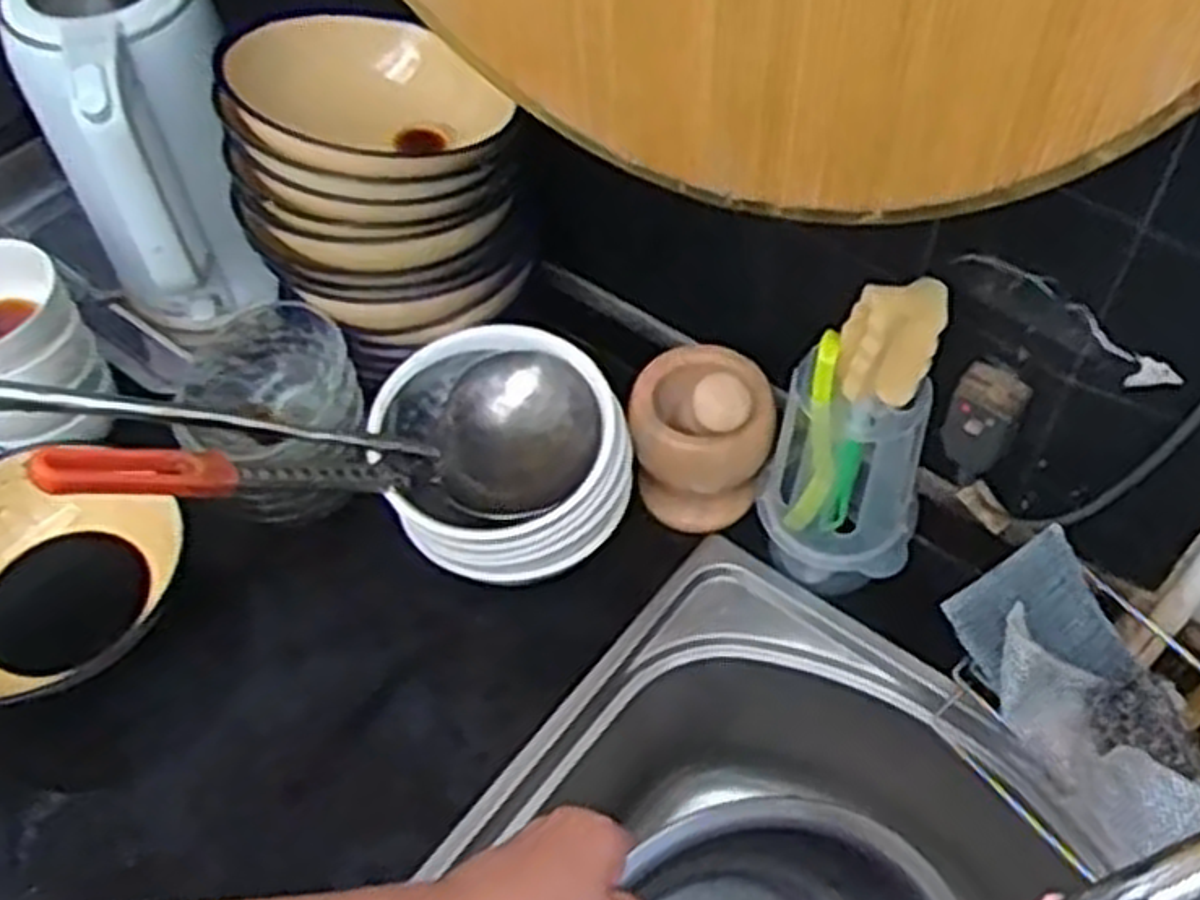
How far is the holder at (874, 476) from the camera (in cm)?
76.0
